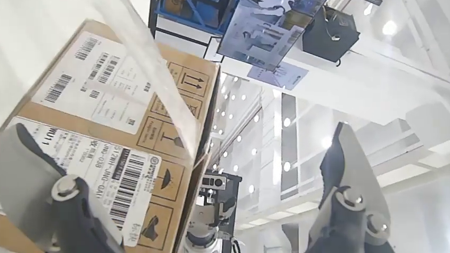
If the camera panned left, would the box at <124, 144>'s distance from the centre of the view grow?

no

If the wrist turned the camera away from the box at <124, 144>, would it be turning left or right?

right

